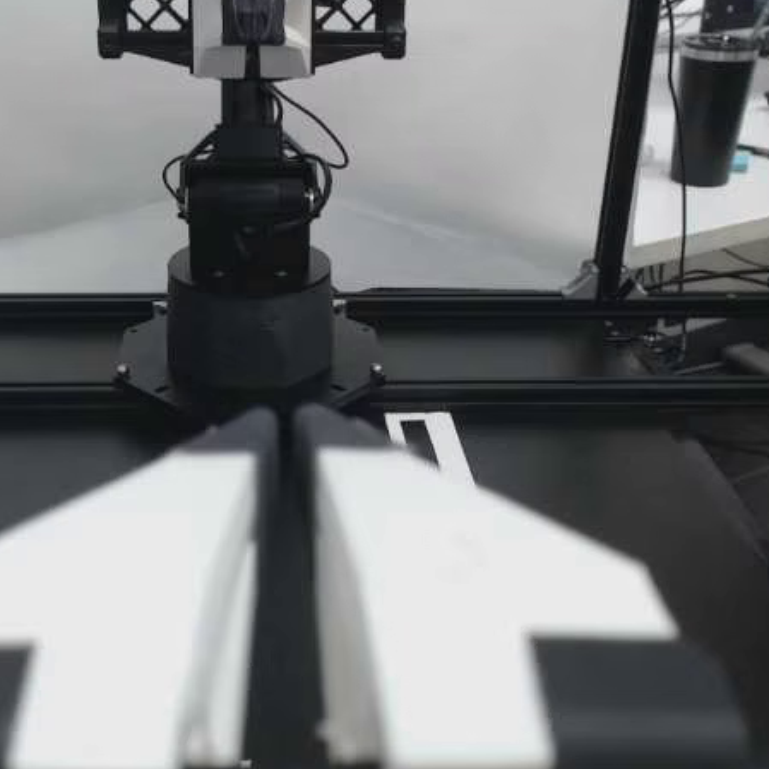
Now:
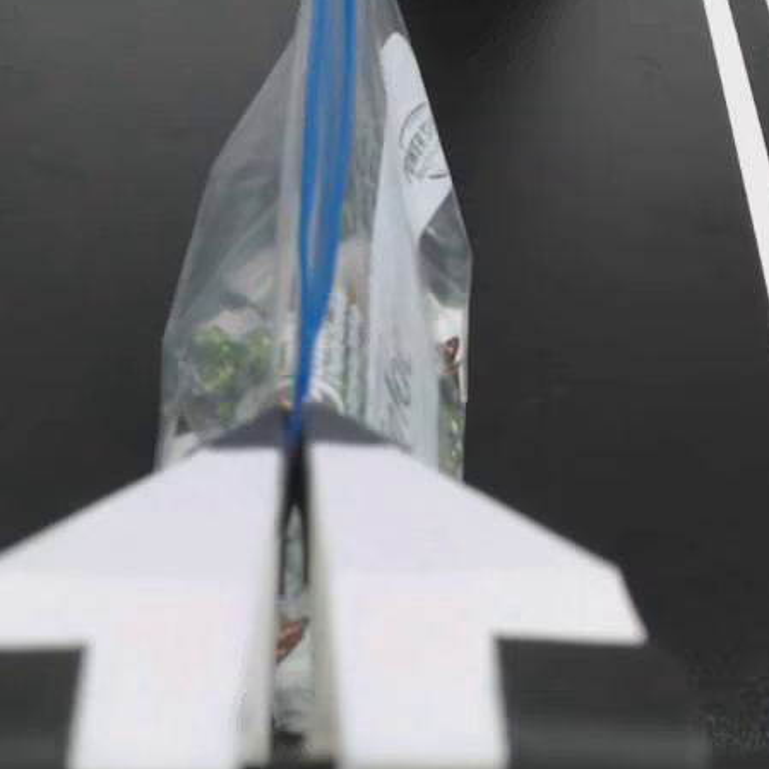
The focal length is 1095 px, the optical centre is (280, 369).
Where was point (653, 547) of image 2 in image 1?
out of view
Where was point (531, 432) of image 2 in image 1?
out of view
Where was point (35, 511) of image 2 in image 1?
out of view
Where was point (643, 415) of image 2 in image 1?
out of view
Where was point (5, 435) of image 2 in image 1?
out of view
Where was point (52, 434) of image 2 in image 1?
out of view
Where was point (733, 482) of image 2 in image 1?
out of view
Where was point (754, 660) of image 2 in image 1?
out of view
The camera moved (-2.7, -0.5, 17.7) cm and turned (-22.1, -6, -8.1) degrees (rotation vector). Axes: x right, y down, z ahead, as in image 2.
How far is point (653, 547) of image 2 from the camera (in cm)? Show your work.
Same point in image 1: out of view, so can't triangulate
Estimated depth: about 28.8 cm
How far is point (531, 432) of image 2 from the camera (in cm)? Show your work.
Same point in image 1: out of view, so can't triangulate
Estimated depth: about 31.0 cm
